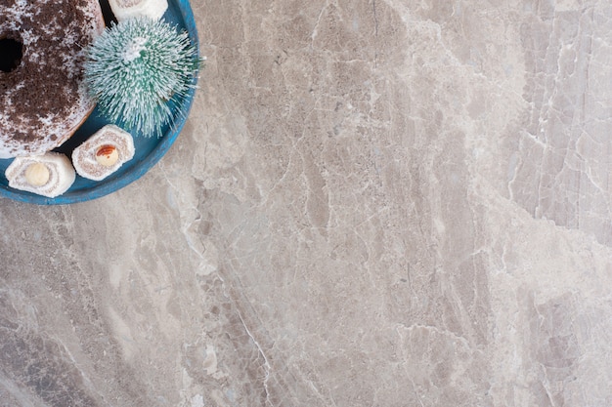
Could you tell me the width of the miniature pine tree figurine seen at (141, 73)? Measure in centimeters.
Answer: That'd be about 5.1 cm.
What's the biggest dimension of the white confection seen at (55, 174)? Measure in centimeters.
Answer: around 3.5 cm
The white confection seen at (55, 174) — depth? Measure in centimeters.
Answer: Estimated at 34.1 cm.
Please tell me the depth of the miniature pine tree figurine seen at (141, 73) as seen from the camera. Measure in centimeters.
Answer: 31.4 cm or so.
